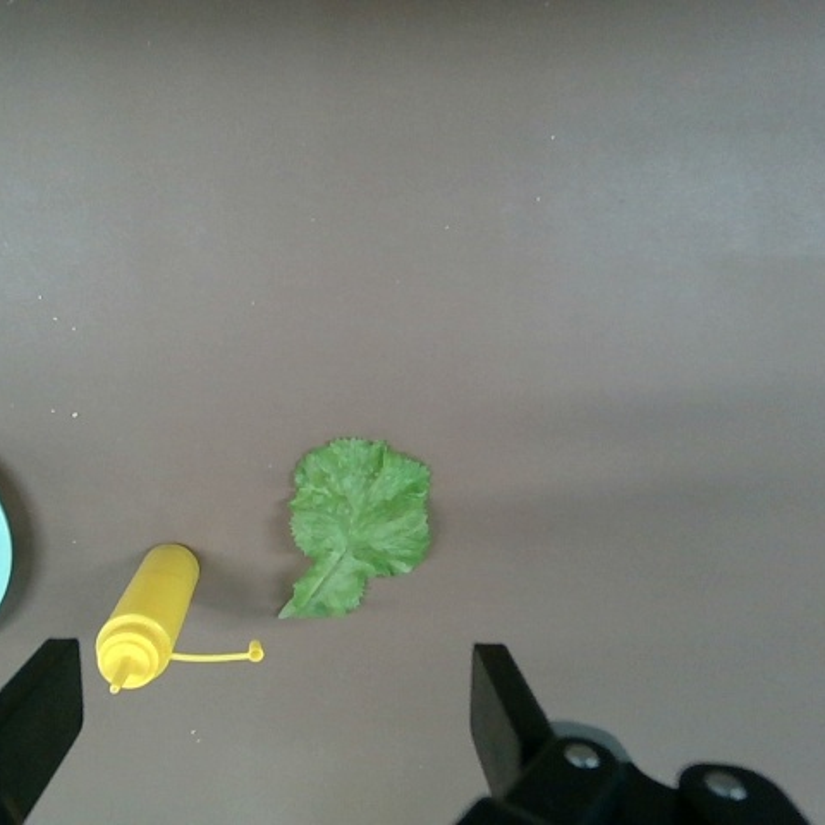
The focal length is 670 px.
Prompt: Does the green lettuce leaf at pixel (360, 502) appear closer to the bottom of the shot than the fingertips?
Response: no

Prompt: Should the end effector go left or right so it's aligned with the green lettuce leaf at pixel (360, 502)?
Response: right

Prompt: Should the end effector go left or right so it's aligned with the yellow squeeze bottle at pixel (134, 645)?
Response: left

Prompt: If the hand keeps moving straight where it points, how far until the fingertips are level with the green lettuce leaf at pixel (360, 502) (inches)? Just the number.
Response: 14.5

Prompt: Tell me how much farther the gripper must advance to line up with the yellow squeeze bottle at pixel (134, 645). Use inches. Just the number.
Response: 9.2

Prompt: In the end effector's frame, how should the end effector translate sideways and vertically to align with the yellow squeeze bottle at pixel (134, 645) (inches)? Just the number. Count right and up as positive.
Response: [-4.1, -4.3]

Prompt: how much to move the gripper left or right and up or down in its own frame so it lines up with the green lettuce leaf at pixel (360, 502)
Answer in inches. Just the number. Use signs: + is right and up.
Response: [1.6, -2.1]

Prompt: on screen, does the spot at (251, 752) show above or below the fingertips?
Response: below

